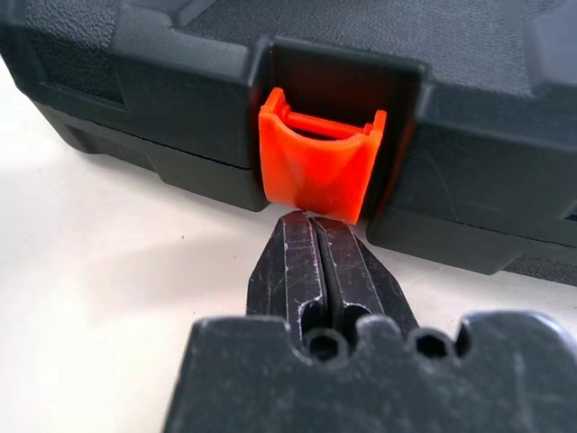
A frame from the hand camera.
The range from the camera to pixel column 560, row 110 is 6.8 cm.
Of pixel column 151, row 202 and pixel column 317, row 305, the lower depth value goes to pixel column 317, row 305.
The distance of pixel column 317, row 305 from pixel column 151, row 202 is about 8.4 cm.
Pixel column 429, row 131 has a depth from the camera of 7.3 cm.
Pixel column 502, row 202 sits 8.0 cm from the camera.
